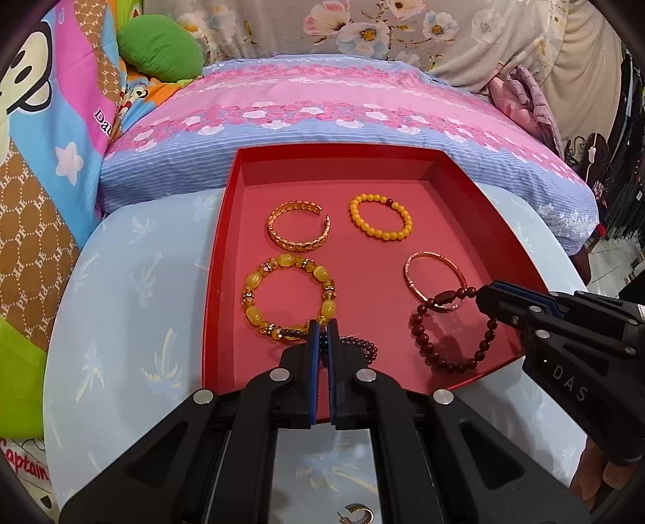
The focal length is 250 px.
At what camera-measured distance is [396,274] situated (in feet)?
0.656

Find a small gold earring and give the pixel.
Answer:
[356, 514]

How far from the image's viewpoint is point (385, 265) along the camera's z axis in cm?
20.4

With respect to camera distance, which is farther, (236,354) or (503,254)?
(503,254)

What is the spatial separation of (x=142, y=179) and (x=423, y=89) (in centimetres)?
81.2

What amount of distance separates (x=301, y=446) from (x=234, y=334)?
3.46 inches

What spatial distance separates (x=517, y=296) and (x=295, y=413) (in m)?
0.130

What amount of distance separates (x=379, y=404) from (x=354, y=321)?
0.109 metres

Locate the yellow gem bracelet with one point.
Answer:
(289, 295)

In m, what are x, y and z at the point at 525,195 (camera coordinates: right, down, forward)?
(0.403, -0.131, 0.356)

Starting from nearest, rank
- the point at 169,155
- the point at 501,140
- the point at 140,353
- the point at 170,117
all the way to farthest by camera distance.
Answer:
the point at 140,353, the point at 169,155, the point at 170,117, the point at 501,140

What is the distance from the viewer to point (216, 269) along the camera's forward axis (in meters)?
0.142

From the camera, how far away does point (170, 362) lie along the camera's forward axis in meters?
0.142

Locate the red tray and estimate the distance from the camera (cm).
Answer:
(217, 258), 14.6 cm

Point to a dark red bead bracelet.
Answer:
(450, 335)

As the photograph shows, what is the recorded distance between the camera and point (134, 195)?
276mm

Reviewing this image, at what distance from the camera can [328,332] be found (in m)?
0.109

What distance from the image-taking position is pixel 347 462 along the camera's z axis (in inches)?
4.43

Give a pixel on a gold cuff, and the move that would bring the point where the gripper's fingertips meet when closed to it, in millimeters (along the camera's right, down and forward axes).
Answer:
[297, 226], offset (-23, -67, 96)

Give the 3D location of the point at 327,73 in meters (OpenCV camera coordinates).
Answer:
(0.013, -0.548, 0.574)

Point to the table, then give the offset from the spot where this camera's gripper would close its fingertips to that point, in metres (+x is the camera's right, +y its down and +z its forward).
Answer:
[133, 283], offset (-0.172, -0.015, 0.048)

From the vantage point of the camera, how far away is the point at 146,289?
17.6cm
